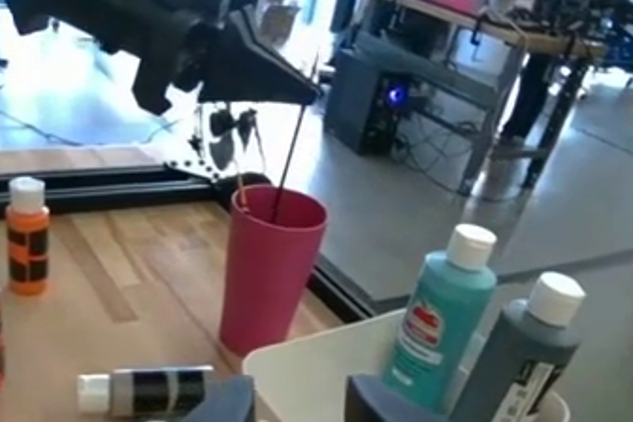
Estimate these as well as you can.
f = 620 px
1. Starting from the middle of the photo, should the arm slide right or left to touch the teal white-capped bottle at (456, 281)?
Right
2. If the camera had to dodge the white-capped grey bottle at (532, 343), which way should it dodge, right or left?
Left
